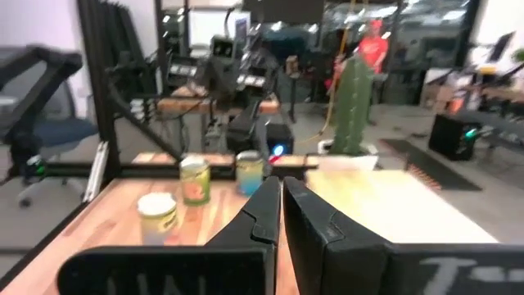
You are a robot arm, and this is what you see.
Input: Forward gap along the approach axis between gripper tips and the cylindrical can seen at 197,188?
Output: 369 millimetres
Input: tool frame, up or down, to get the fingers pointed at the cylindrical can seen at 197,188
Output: down
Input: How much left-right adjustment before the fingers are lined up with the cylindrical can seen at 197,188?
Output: left by 135 millimetres
